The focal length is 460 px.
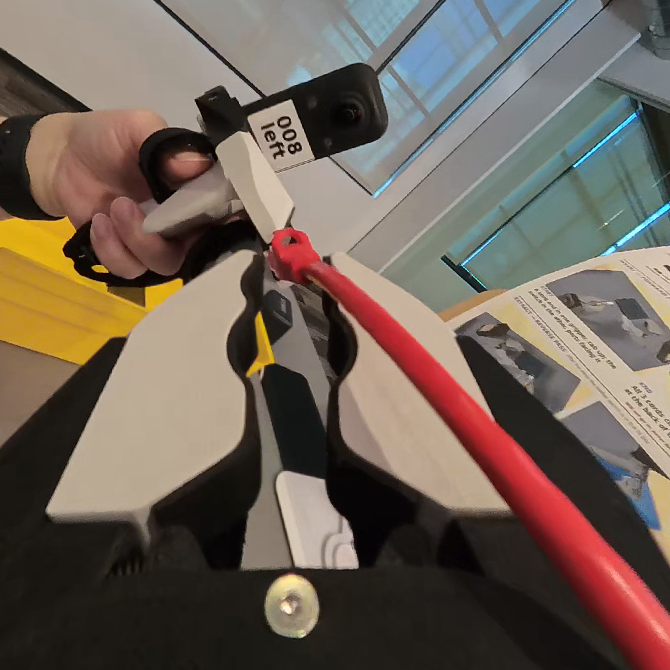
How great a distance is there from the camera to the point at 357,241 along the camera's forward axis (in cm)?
386.5

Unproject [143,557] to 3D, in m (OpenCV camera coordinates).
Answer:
(-0.026, 0.030, 0.065)

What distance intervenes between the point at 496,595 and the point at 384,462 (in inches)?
0.87

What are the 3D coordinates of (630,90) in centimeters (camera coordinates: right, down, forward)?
(187.8, -158.5, 295.9)

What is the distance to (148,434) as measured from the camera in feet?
0.245

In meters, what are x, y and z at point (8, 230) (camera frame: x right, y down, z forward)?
(-0.354, -0.115, 0.463)

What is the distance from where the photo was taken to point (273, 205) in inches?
6.24

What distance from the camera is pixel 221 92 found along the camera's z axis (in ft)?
0.640

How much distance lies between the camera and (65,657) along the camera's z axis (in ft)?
0.159

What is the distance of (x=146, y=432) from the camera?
0.245 feet

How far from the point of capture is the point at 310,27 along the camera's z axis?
2624 mm

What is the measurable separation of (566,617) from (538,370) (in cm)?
43.8

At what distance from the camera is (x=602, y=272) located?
513 millimetres

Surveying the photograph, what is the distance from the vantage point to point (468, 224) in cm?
367.7
